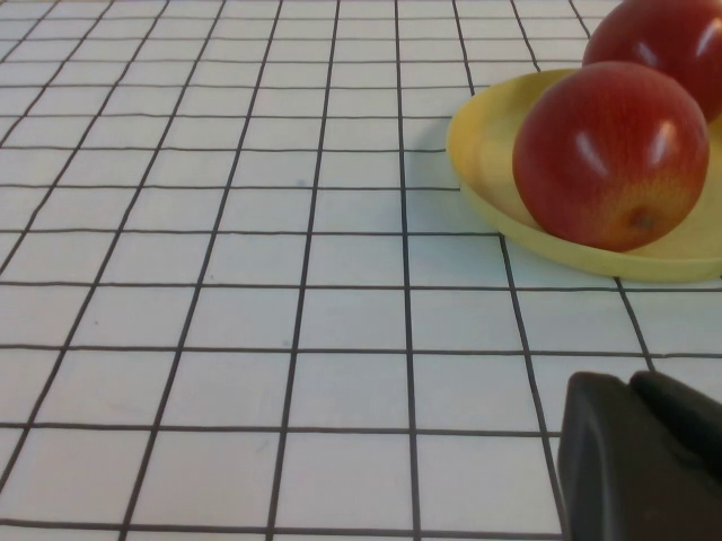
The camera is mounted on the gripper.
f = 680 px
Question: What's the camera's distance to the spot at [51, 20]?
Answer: 21.7 in

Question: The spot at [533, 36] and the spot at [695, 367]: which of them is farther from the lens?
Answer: the spot at [533, 36]

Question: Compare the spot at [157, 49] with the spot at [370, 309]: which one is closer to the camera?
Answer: the spot at [370, 309]

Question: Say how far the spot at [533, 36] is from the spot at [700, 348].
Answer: 12.2 in

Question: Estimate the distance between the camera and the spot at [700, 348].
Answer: 11.0 in

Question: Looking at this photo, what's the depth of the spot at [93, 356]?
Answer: 11.1 in

